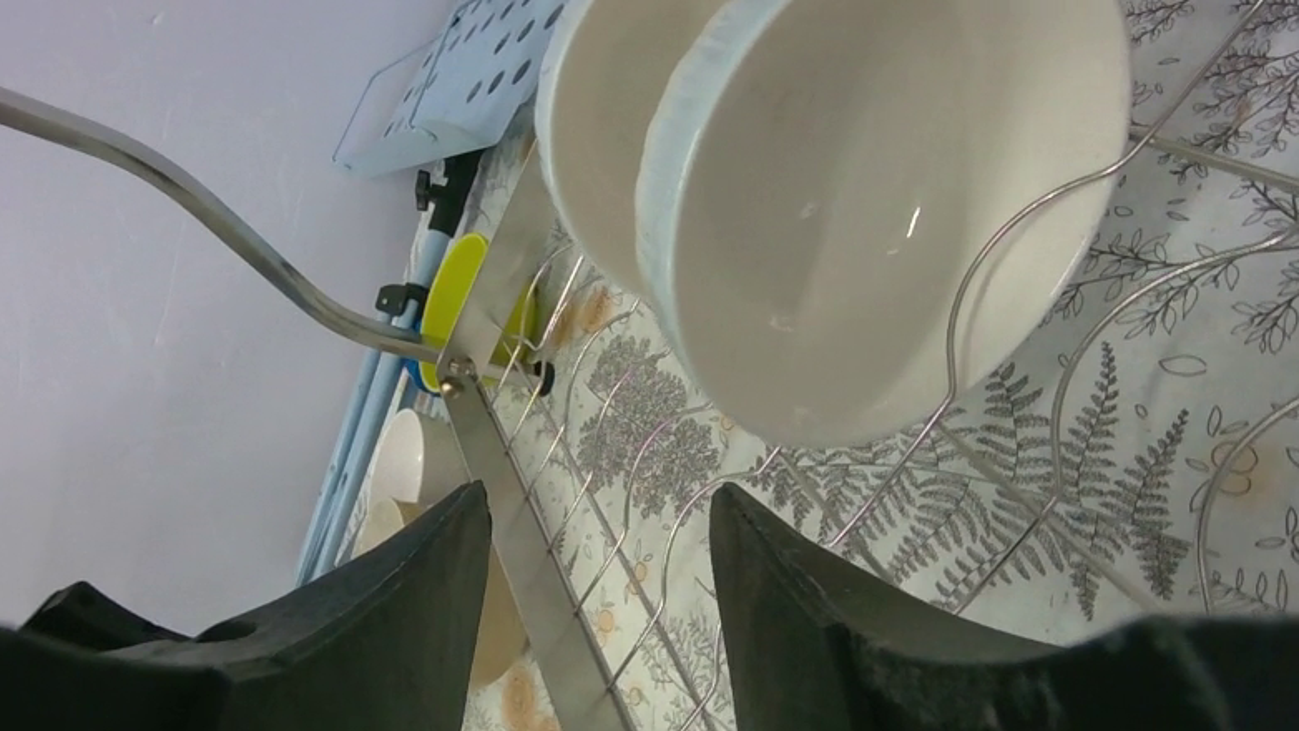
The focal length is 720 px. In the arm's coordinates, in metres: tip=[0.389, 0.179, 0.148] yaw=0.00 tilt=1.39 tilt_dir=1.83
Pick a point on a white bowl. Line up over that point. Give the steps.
White bowl: pixel (622, 40)
Going straight down, the gripper lands at: (969, 561)
Gap right in the image ≈ 0.005 m, ignoring height (the point only appears left of the landing spot because of the viewpoint)
Gap up in the image ≈ 0.126 m
Image right, in the arm's axes = (cos(yaw), sin(yaw)) = (cos(0.00), sin(0.00)) = (1.000, 0.000)
Image up, in the arm's axes = (-sin(yaw), cos(yaw)) = (0.000, 1.000)
Move = gap right × image right + gap up × image up = 0.005 × (1.000, 0.000) + 0.126 × (0.000, 1.000) = (0.005, 0.126) m
New position = tip + move = (0.389, 0.179) + (0.005, 0.126) = (0.394, 0.305) m
Distance to move = √(0.005² + 0.126²) = 0.126 m
Lined up before moving (within 0.02 m)? 0.126 ≥ 0.02, so no
